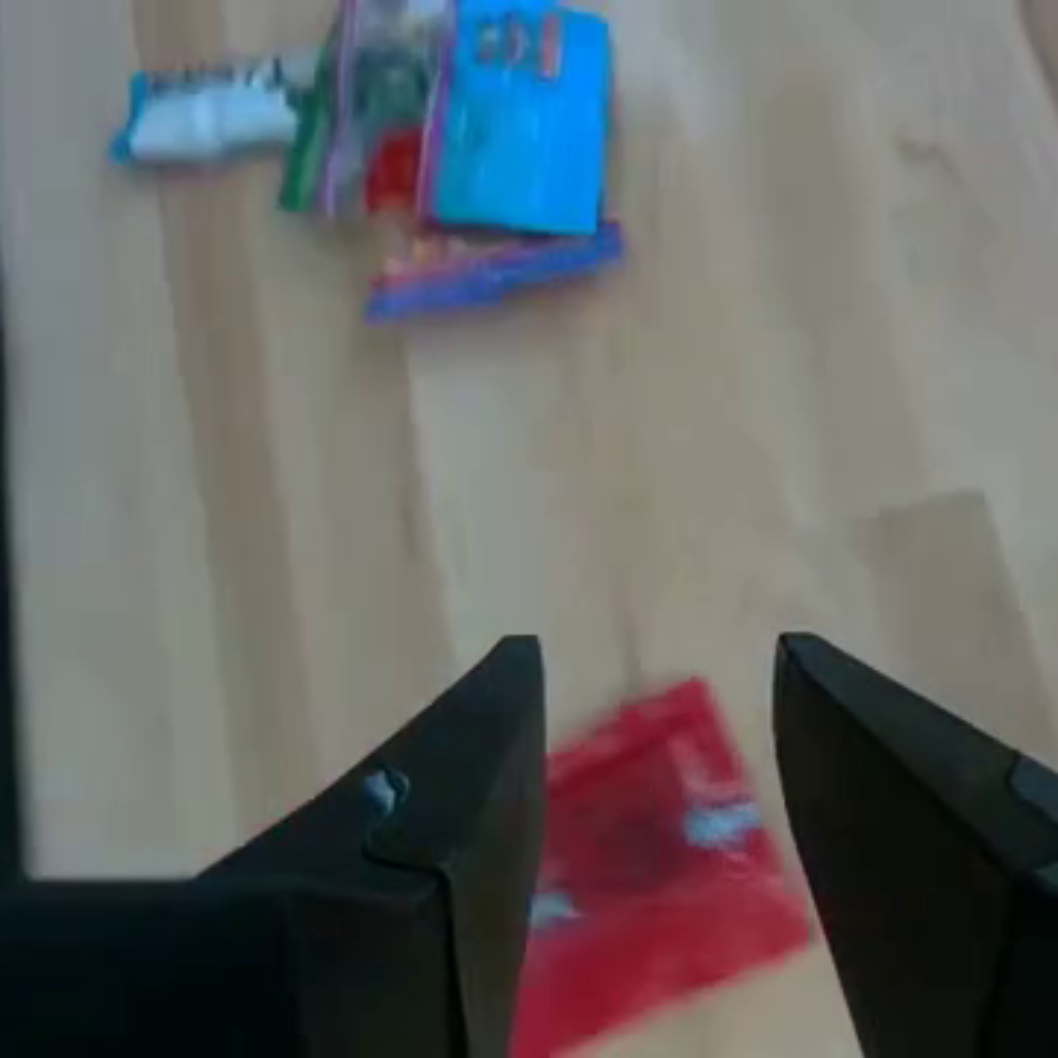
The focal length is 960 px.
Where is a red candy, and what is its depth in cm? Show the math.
Position in the image: (656, 853)
Edges: (560, 749), (671, 1002)
Span in the image = sqrt((671 - 560)^2 + (1002 - 749)^2) = 276 px
Actual span: about 6.1 cm
Distance = focal length * actual span / span in the image = 960 * 6.1 / 276 = 21.2 cm
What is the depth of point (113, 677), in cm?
27.5
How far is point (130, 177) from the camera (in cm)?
30.9
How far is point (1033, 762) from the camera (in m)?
0.075
